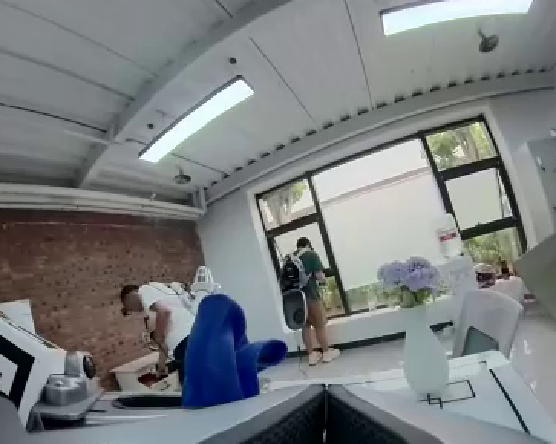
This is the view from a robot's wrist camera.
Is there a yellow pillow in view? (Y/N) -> N
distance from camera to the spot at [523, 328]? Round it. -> 127 cm
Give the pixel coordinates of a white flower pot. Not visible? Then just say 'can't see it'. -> [425, 355]
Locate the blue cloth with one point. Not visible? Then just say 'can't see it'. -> [210, 349]
